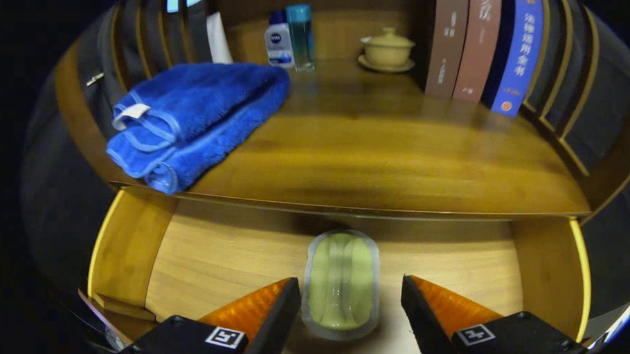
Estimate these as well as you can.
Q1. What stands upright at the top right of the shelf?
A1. A row of books.

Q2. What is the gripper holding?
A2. Nothing; its jaws are open.

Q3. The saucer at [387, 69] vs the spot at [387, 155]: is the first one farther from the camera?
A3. yes

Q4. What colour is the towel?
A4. The towel is bright blue.

